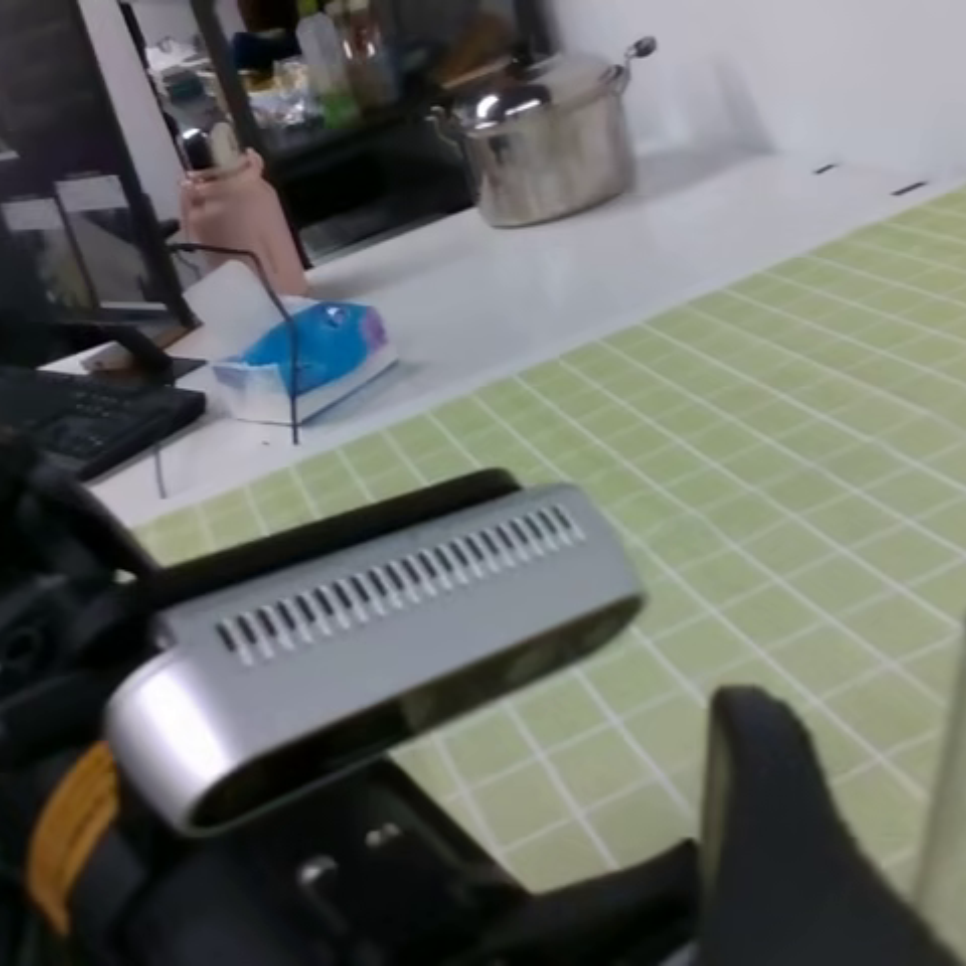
- In the image, is the steel pot @ (542, 135) down or up with respect to the tissue box @ (345, 351)?
- up
- in this photo, which way does the tissue box @ (345, 351) have to slide to end up at the steel pot @ (542, 135): right or left?
- right
